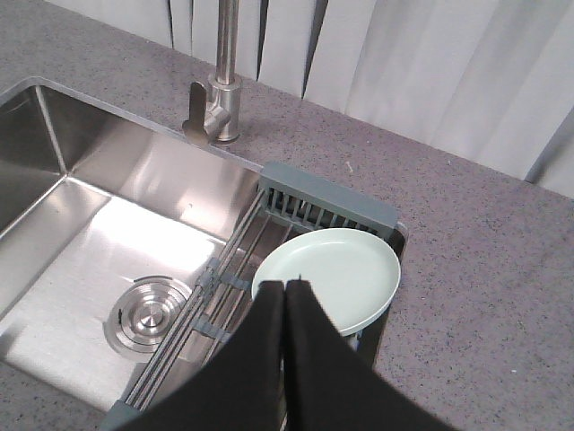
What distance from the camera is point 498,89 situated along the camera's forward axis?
59.5 cm

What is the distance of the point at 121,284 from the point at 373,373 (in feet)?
2.226

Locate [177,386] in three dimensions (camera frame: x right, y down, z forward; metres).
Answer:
(-0.123, 0.204, 0.494)

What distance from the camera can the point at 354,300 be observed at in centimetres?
52.3

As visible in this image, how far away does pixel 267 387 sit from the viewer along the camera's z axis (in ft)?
0.227

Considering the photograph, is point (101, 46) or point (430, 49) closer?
point (430, 49)

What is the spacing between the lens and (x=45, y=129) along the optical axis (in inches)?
28.09

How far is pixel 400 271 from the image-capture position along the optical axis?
53.3 centimetres

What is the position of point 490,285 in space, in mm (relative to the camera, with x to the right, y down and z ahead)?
(243, 100, 538)

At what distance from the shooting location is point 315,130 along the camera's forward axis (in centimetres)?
67.6

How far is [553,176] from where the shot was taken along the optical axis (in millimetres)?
647

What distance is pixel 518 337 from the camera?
498 millimetres

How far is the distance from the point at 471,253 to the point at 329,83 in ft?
1.053

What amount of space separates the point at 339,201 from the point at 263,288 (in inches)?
19.09

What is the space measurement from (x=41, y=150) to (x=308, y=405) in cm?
78.2

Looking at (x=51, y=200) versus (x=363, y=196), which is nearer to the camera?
(x=363, y=196)

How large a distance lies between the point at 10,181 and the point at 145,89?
25.6cm

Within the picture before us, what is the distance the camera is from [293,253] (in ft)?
1.987

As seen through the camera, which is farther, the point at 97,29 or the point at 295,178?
the point at 97,29

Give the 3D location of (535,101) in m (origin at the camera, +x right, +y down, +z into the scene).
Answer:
(0.322, -0.130, 0.582)

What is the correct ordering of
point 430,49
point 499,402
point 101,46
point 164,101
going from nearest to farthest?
point 499,402 < point 430,49 < point 164,101 < point 101,46

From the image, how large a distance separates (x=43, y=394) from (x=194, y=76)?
494 mm

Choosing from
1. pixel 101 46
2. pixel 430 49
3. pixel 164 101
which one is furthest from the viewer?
pixel 101 46
